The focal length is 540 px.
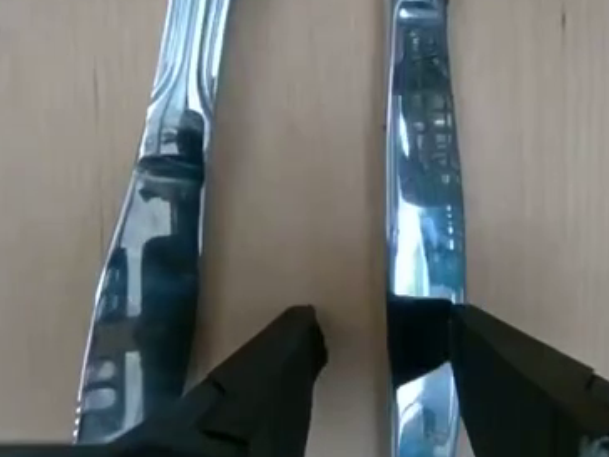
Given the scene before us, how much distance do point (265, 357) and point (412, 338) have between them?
0.030 m

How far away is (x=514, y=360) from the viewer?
0.078 m

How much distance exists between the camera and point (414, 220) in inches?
3.71

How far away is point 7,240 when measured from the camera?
0.091 meters

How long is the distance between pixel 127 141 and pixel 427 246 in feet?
0.176

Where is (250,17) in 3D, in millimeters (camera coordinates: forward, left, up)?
(91, 9, 35)

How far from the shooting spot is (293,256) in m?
0.096

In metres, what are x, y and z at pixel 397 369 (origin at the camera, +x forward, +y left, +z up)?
(0.098, -0.017, -0.026)

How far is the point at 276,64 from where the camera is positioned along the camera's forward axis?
9.2 centimetres

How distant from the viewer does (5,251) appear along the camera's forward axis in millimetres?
91

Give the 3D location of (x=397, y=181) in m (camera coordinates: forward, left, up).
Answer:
(0.093, -0.016, 0.008)

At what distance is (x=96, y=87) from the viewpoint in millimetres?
90

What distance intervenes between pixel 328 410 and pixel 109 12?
0.077 meters

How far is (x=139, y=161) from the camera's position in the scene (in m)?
0.091

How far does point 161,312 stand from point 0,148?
0.120 feet

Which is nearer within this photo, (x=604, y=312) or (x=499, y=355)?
(x=499, y=355)

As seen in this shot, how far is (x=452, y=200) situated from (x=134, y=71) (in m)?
0.057

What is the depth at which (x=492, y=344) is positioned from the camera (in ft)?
0.277
